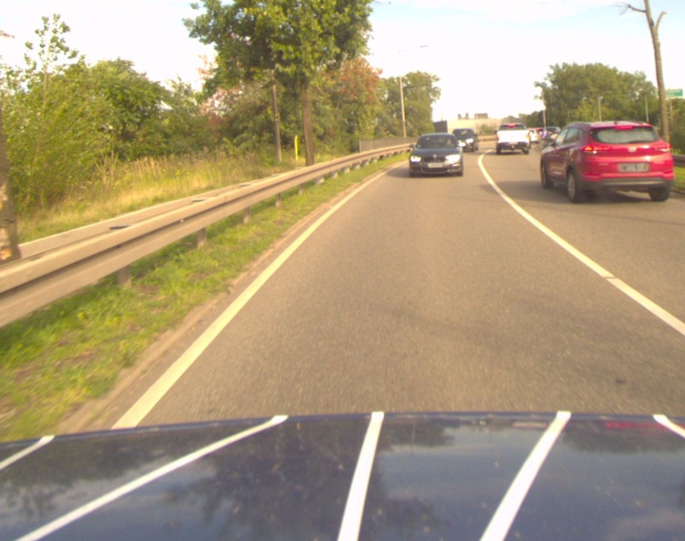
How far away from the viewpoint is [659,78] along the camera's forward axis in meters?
14.2

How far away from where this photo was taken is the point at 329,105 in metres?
33.4

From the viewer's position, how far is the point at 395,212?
36.2ft

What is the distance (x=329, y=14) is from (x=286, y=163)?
958 cm

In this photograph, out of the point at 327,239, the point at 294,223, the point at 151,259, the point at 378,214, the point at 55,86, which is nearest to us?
the point at 151,259

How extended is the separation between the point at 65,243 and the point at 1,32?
13.9m

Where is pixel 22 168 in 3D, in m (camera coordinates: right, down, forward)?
(-7.61, -2.49, 13.45)

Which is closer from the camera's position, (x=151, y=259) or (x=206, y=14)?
(x=151, y=259)

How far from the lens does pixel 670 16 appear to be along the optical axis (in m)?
14.0

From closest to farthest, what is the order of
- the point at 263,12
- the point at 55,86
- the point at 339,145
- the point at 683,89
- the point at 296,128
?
the point at 263,12 → the point at 55,86 → the point at 683,89 → the point at 296,128 → the point at 339,145

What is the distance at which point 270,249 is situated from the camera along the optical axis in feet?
25.6

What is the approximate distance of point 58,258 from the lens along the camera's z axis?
8.71 m

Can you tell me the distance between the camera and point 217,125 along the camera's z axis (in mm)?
37483

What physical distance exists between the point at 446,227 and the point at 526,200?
3761 millimetres

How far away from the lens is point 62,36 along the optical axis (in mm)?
13747

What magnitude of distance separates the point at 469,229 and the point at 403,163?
17.3 m

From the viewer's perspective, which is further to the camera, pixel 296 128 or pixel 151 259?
pixel 296 128

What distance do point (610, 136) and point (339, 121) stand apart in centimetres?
2502

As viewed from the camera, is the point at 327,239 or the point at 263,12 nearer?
the point at 327,239

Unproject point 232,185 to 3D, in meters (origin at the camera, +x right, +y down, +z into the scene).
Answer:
(-3.64, -2.86, 18.41)

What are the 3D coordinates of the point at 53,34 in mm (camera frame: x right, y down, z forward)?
(-7594, -6140, 13931)

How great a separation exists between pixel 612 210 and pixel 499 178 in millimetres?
6888

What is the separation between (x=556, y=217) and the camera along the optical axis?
9.94 m
